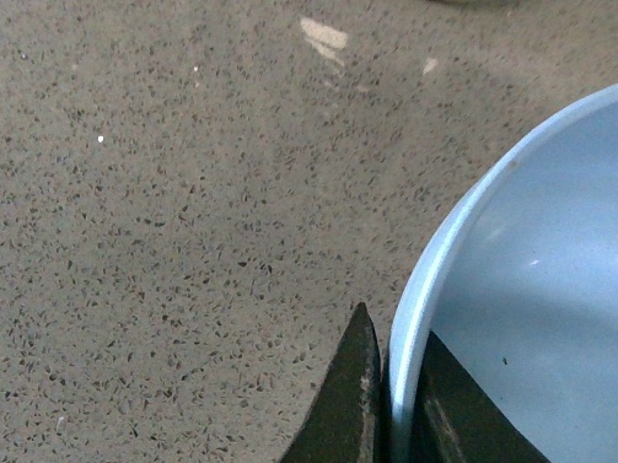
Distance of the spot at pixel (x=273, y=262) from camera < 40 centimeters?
yes
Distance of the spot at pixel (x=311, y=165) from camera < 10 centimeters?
no
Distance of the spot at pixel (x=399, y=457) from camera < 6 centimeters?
no
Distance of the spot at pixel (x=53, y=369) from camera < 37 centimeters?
yes
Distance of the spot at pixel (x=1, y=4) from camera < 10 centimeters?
no
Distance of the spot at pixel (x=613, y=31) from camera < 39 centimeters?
yes
